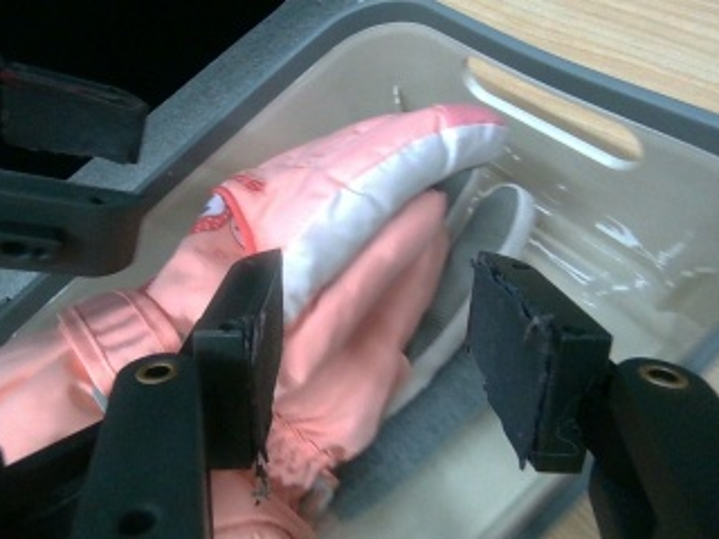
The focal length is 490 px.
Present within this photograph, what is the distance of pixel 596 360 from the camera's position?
7.2 centimetres

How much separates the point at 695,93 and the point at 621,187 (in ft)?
0.35

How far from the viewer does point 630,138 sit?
0.17 metres

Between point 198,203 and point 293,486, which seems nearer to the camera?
point 293,486

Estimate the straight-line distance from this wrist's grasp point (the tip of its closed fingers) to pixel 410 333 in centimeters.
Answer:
6.8

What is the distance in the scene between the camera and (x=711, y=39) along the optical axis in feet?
0.87

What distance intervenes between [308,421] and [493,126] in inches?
4.56

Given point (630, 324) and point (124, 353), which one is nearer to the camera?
point (124, 353)

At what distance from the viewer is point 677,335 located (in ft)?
0.67

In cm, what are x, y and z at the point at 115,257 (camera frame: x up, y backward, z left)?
(0.3, -12.2, 6.3)

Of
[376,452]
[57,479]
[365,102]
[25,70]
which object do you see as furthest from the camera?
[365,102]

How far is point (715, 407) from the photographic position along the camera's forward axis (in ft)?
0.21

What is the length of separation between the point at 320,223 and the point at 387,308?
0.138 feet

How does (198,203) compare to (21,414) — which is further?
(198,203)

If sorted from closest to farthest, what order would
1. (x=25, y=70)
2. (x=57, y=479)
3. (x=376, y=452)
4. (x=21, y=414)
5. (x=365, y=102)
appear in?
1. (x=57, y=479)
2. (x=21, y=414)
3. (x=25, y=70)
4. (x=376, y=452)
5. (x=365, y=102)

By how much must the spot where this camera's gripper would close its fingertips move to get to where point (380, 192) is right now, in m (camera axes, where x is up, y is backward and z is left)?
(0.030, -0.035, -0.004)

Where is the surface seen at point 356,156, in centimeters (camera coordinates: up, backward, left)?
(3.5, -15.1, 0.1)

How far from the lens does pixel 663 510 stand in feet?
0.17

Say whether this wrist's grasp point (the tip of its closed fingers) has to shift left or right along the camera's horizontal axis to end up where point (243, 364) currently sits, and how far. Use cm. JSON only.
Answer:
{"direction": "left", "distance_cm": 1.8}

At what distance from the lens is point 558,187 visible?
22.4 centimetres

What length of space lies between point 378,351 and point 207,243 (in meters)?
0.07

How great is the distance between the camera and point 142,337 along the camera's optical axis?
125mm

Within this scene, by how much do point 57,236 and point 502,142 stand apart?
5.55 inches

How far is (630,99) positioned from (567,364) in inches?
4.96

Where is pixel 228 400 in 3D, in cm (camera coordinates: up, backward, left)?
(-1.9, -7.0, 1.9)

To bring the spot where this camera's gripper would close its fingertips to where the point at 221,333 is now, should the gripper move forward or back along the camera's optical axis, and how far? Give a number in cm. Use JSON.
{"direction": "back", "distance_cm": 4.5}

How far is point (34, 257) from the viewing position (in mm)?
112
